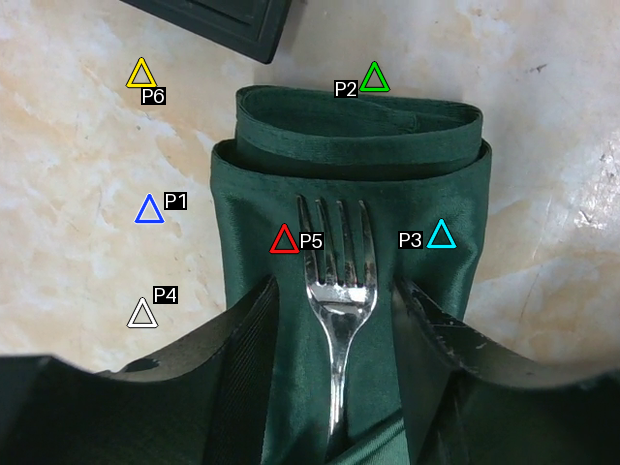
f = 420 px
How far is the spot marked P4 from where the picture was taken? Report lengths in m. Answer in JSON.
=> {"result_m": 0.195}
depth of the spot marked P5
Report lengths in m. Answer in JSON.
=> {"result_m": 0.138}
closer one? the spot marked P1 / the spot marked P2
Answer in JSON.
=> {"result": "spot marked P2"}
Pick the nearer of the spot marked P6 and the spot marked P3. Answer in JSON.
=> {"result": "spot marked P3"}
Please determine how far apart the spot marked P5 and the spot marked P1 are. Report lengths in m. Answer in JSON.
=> {"result_m": 0.067}
